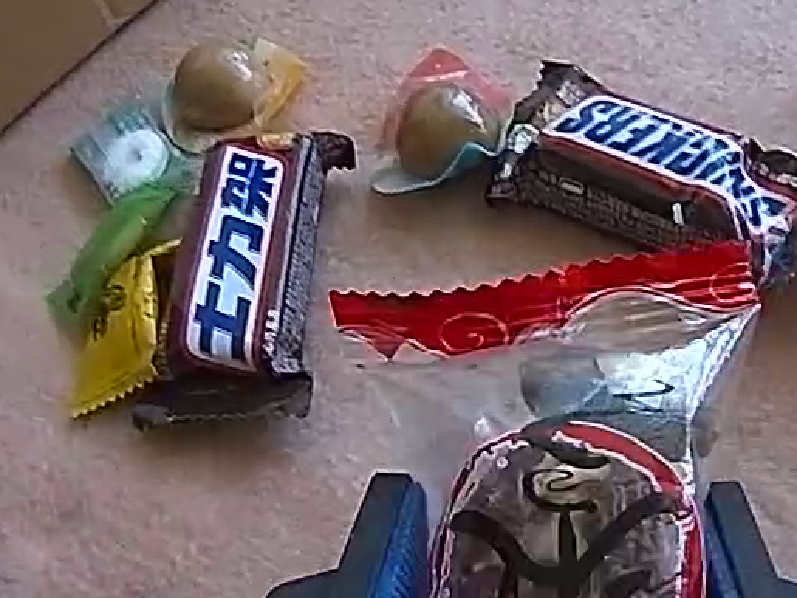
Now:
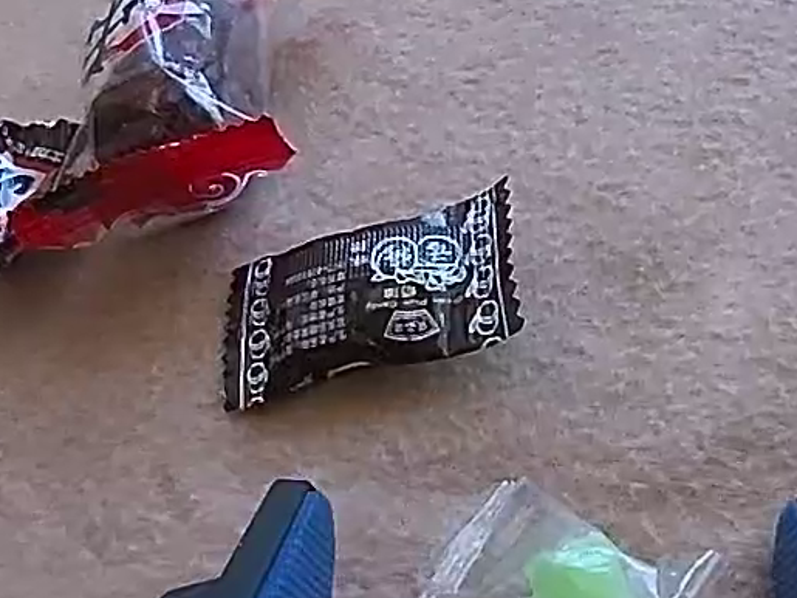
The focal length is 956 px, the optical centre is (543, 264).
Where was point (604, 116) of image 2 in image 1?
out of view
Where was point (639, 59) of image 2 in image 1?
out of view
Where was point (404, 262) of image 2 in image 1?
out of view
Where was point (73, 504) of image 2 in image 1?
out of view
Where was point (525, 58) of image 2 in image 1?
out of view
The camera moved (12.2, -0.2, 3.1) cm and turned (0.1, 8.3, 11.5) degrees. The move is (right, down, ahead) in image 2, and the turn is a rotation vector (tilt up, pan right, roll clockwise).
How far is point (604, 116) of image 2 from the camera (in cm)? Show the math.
Same point in image 1: out of view, so can't triangulate
Estimated depth ≈ 17.0 cm
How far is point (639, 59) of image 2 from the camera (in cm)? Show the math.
Same point in image 1: out of view, so can't triangulate
Estimated depth ≈ 17.8 cm
